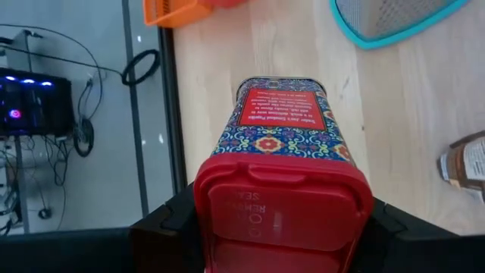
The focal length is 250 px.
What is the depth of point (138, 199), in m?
1.739
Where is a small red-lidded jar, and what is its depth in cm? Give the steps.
Pixel: (283, 196)
Edge pixels: (198, 175), (362, 175)
Apparent size = 362 − 198 = 164 px
True size ≈ 4.1 cm
Depth = focal length × true size / apparent size = 250 × 4.1 / 164 = 6.2 cm
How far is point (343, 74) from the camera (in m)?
0.319
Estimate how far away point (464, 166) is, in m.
0.232
